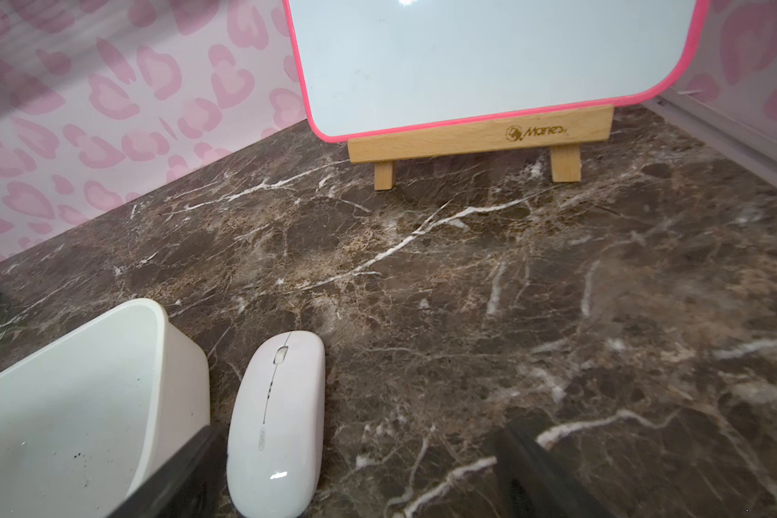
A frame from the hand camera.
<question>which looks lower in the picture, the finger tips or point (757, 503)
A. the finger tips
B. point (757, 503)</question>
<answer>B. point (757, 503)</answer>
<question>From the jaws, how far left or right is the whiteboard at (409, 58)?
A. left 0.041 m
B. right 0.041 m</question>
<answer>B. right 0.041 m</answer>
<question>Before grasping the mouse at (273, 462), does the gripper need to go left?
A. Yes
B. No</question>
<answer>A. Yes</answer>
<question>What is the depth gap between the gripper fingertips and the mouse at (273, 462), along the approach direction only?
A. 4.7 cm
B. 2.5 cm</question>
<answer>A. 4.7 cm</answer>
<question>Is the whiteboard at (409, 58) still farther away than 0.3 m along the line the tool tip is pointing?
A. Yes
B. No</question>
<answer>B. No</answer>
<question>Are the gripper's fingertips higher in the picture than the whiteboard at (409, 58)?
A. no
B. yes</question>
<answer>A. no</answer>
